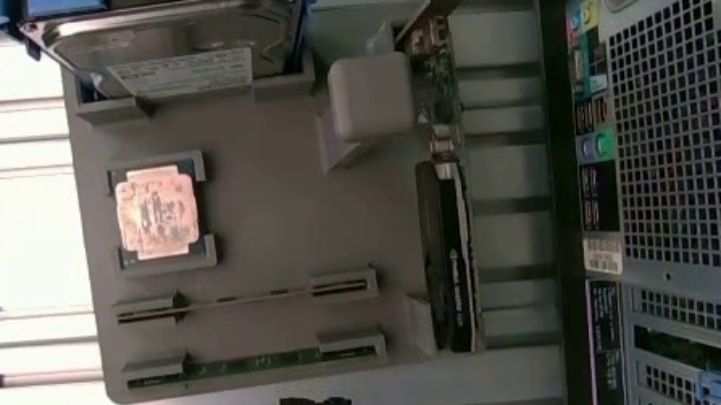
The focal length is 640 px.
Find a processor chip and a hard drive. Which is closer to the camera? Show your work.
Processor chip: at (158, 226), depth ≈ 35.0 cm
Hard drive: at (152, 25), depth ≈ 22.5 cm
Comparison: 22.5 < 35.0
Closer: hard drive
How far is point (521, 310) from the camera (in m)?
0.372
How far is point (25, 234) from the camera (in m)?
0.371
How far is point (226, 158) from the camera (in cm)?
36.2
